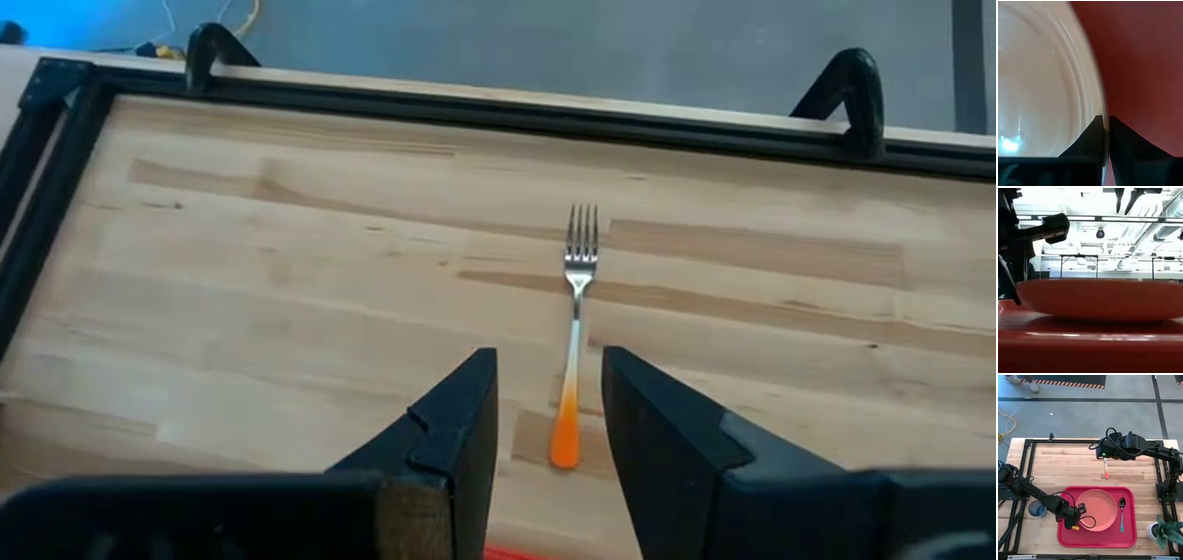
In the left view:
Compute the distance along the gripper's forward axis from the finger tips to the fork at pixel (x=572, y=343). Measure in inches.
10.4 inches along the approach axis.
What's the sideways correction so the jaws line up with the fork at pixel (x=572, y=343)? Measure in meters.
Close to 0.042 meters right.
